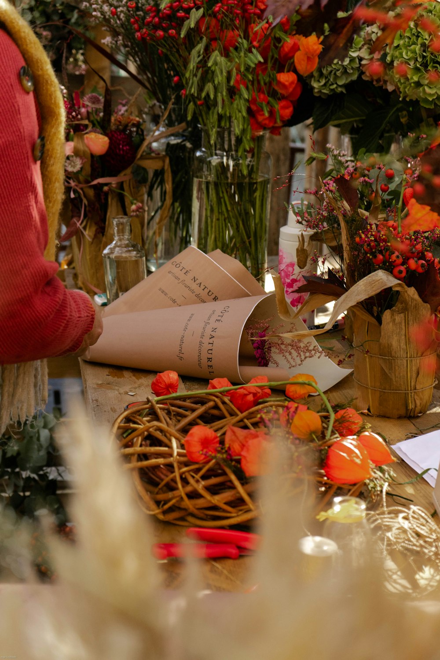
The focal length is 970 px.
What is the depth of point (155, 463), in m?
1.20
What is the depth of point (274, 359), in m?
1.60
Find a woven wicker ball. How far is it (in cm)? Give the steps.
Location: (203, 480)
Edges: (116, 438), (355, 493)
Size in pixels = √((355 - 116)² + (493 - 438)²) = 245 px
Real size ≈ 30.4 cm
Distance from the camera = focal length × real size / size in pixels = 970 × 30.4 / 245 = 120.4 cm
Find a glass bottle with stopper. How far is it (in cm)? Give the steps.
Location: (122, 261)
Edges: (121, 295), (125, 216)
Size in pixels = √((125 - 121)² + (295 - 216)²) = 79 px
Real size ≈ 15.9 cm
Distance from the camera = focal length × real size / size in pixels = 970 × 15.9 / 79 = 195.2 cm
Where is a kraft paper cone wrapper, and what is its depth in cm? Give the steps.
Location: (206, 326)
Edges: (105, 310), (348, 372)
Size in pixels = √((348 - 105)² + (372 - 310)²) = 251 px
Real size ≈ 41.8 cm
Distance from the camera = focal length × real size / size in pixels = 970 × 41.8 / 251 = 161.5 cm
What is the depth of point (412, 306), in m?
1.40
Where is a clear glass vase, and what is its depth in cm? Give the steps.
Location: (232, 199)
Edges: (223, 129), (257, 278)
Size in pixels = √((257 - 223)² + (278 - 129)²) = 153 px
Real size ≈ 31.0 cm
Distance from the camera = focal length × real size / size in pixels = 970 × 31.0 / 153 = 196.5 cm
